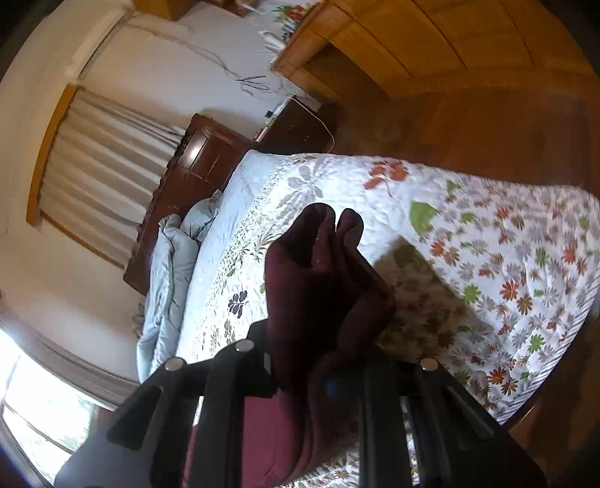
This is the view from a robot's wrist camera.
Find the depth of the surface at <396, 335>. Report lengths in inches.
I'd say 6.7 in.
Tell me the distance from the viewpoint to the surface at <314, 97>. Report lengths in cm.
Roughly 182.6 cm.
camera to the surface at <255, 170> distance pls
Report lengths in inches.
It's roughly 41.6 in from the lens.
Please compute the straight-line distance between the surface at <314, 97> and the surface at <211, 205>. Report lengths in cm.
Just about 136.4 cm.
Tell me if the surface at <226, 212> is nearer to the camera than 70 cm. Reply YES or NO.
NO
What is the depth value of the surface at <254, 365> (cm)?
About 7.6 cm from the camera.
